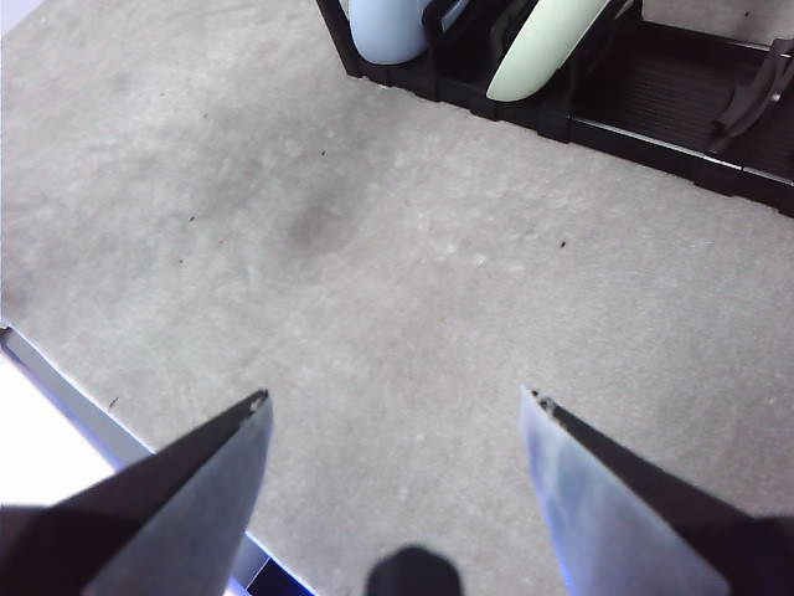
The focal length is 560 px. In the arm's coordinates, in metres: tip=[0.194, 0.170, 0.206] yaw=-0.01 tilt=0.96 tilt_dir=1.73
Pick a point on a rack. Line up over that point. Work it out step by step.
Rack: at (670, 87)
Where the gripper would land: (490, 543)
Gap right in the picture ≈ 0.151 m
Gap up in the picture ≈ 0.294 m
Picture right, in the arm's axes = (cos(yaw), sin(yaw)) = (cos(-0.01), sin(-0.01)) = (1.000, -0.010)
Picture up, in the arm's axes = (-sin(yaw), cos(yaw)) = (0.010, 1.000)
Move = gap right * picture right + gap up * picture up = 0.151 * (1.000, -0.010) + 0.294 * (0.010, 1.000) = (0.154, 0.292) m
Goal = tip + move = (0.194, 0.170) + (0.154, 0.292) = (0.348, 0.462) m
Length of the move = sqrt(0.154^2 + 0.292^2) = 0.330 m
Lined up to begin with (within 0.02 m)? 0.330 >= 0.02, so no
